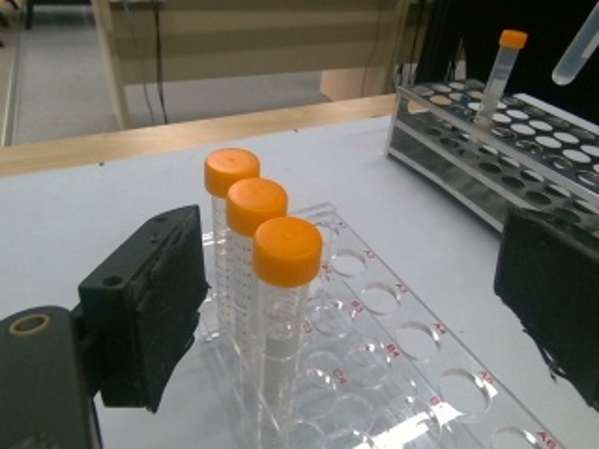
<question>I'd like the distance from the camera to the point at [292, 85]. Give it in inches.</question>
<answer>Approx. 98.1 inches.</answer>
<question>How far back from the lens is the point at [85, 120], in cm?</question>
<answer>Approx. 195.1 centimetres.</answer>
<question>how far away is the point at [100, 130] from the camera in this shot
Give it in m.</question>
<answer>Approx. 1.877 metres.</answer>
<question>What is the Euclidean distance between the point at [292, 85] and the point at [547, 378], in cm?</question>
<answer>Approx. 245.9 centimetres.</answer>
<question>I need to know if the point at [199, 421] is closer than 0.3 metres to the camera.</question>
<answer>Yes.</answer>
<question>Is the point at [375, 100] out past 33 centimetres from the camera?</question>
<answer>Yes.</answer>
